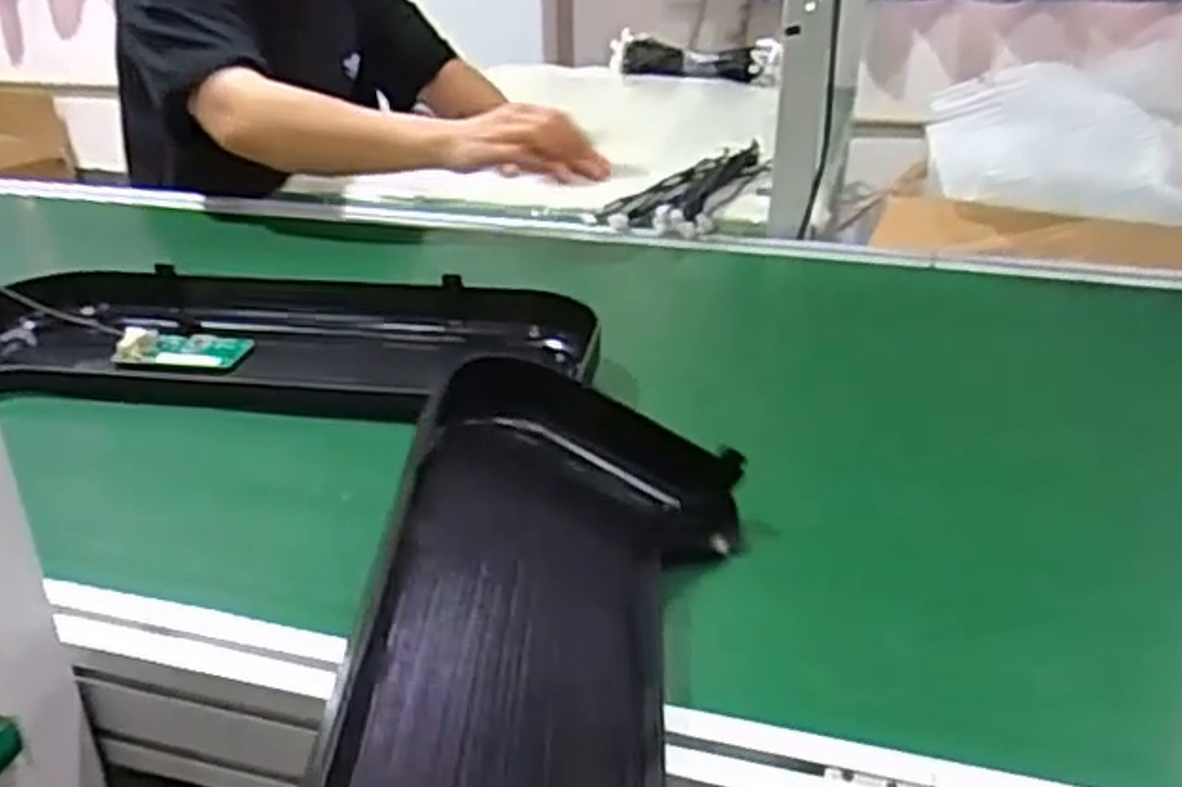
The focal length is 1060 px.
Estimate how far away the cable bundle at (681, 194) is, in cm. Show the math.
Edges: (597, 223), (760, 149)
Real span ≈ 19.2 cm
Span in the image = √((760 − 597)² + (223 − 149)²) = 179 px
Depth = focal length × real span / span in the image = 1060 × 19.2 / 179 = 113.7 cm
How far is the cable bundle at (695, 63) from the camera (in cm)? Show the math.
Edges: (611, 53), (780, 62)
Real span ≈ 26.3 cm
Span in the image = √((780 − 611)² + (62 − 53)²) = 169 px
Depth = focal length × real span / span in the image = 1060 × 26.3 / 169 = 165.0 cm
